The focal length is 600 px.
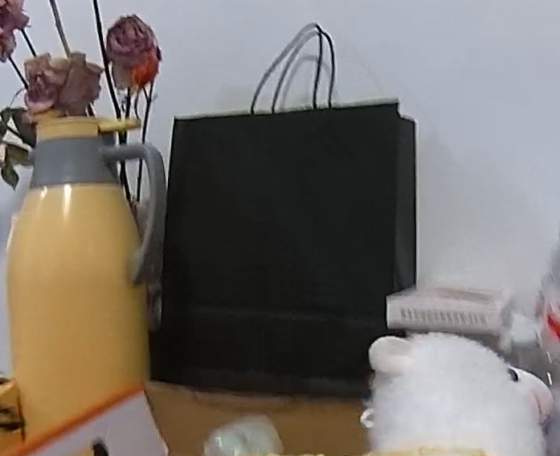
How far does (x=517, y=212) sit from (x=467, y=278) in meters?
0.090

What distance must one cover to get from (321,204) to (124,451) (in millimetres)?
280

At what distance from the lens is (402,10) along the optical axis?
2.103ft

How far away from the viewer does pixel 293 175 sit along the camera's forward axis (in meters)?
0.574

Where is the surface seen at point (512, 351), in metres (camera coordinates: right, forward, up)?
(0.194, 0.464, -0.098)

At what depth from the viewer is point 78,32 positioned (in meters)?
0.805

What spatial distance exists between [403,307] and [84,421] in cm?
26.9

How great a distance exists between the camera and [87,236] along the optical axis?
19.91 inches

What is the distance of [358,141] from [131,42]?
23.9 cm

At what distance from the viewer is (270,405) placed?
46.2cm

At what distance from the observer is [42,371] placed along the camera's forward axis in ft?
1.606

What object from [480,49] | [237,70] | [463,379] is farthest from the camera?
[237,70]

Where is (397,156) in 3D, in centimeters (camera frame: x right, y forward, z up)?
(10.1, 52.1, 6.5)

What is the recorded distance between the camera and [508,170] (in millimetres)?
598

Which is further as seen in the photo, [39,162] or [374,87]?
[374,87]

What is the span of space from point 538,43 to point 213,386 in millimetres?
502

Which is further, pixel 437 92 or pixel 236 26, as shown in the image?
pixel 236 26

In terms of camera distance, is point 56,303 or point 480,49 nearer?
point 56,303

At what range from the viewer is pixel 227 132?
609 mm

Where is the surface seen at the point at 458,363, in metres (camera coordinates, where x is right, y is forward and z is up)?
(0.049, 0.158, -0.037)

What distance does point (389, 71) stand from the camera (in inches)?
25.44

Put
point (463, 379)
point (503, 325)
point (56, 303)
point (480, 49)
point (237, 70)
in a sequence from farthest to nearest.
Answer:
point (237, 70)
point (480, 49)
point (56, 303)
point (503, 325)
point (463, 379)

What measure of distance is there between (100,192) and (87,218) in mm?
27
